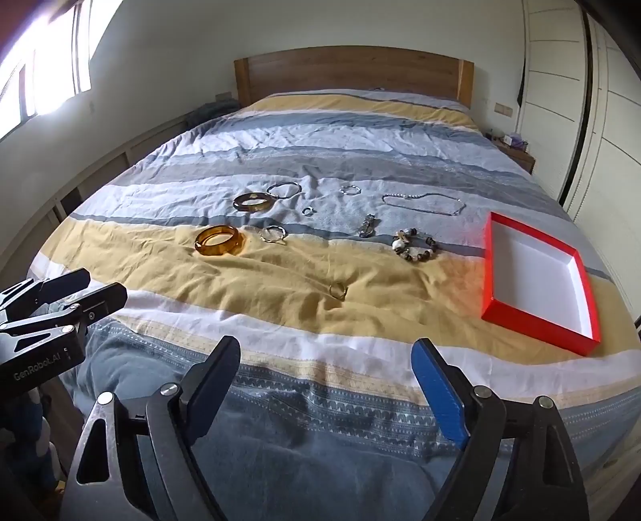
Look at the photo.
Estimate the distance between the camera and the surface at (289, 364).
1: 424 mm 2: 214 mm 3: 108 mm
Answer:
2
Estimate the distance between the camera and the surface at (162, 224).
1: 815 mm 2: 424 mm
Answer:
2
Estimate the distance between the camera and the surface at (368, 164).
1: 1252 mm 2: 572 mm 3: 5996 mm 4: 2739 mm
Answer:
2
